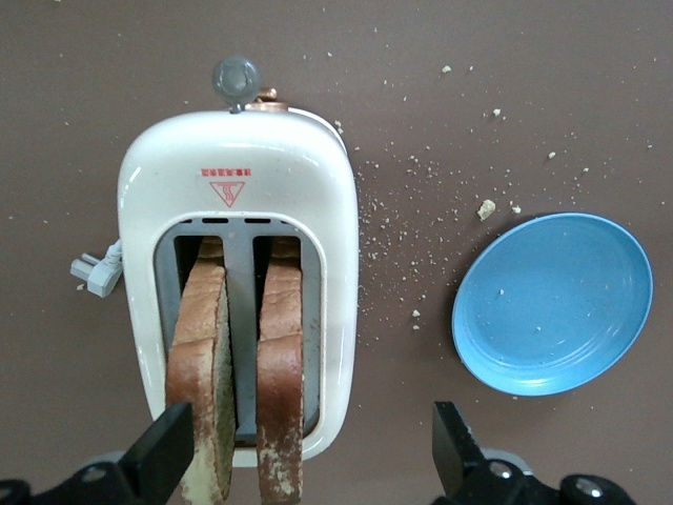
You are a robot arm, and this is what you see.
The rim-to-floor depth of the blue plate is 0.8 in.
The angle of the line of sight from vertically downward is 19°.
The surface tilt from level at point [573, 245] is 11°.
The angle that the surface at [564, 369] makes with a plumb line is 49°.
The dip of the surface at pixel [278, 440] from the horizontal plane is 8°.
